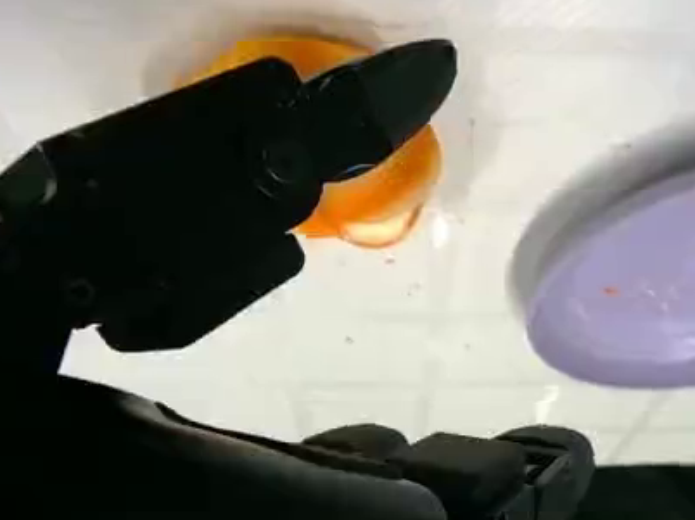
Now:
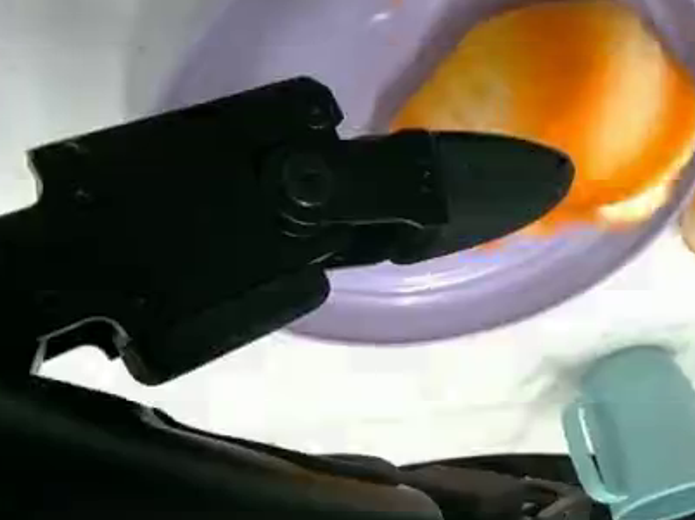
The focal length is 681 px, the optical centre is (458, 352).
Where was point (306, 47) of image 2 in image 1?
[646, 215]
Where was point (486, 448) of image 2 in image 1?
[682, 458]
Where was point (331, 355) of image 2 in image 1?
[589, 385]
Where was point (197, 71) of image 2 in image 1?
[578, 229]
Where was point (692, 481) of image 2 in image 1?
out of view
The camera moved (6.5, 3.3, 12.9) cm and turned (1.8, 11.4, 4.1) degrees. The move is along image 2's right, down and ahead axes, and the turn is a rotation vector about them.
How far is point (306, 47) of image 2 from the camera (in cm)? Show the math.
Same point in image 1: (646, 215)
Lens distortion: small
With the camera's turn undone = (646, 215) rotated by (-1.8, -11.4, -4.1) degrees = (496, 233)
Disparity in x = 496 - 306 = 190 px
Pixels from centre = 496 - 458 = 38 px
Depth = (focal length * move right - pixels from centre * move ahead) / disparity = (681 * 6.5 - 38 * 12.9) / 190 = (4426.5 - 490.2) / 190 = 3936.3 / 190 = 20.7 cm
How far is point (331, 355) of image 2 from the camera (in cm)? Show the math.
Same point in image 1: (589, 385)
Lens distortion: small
With the camera's turn undone = (589, 385) rotated by (-1.8, -11.4, -4.1) degrees = (455, 401)
Disparity in x = 455 - 331 = 124 px
Pixels from centre = 455 - 458 = -3 px
Depth = (focal length * move right - pixels from centre * move ahead) / disparity = (681 * 6.5 - (-3) * 12.9) / 124 = (4426.5 - (-38.7)) / 124 = 4465.2 / 124 = 36.0 cm
